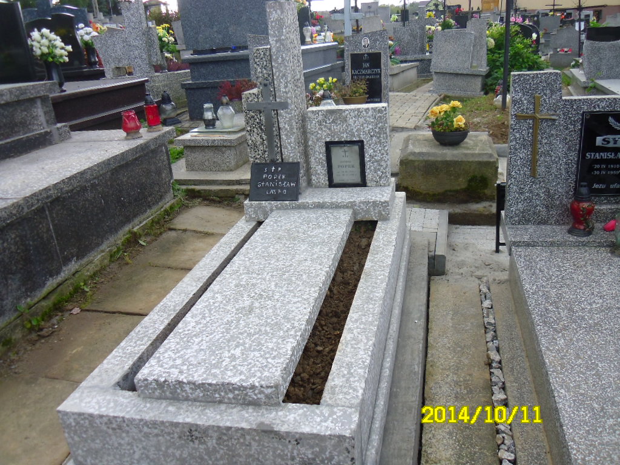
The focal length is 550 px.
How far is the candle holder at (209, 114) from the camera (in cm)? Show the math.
Edge pixels: (206, 103), (211, 128)
True size ~ 22.7 cm
Apparent size = sqrt((211 - 206)**2 + (128 - 103)**2) = 25 px
Distance = focal length * true size / apparent size = 550 * 22.7 / 25 = 499.4 cm
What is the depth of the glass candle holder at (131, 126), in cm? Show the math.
Edge pixels: (131, 109), (131, 139)
True size ~ 21.3 cm
Apparent size = 139 - 109 = 30 px
Distance = focal length * true size / apparent size = 550 * 21.3 / 30 = 390.5 cm
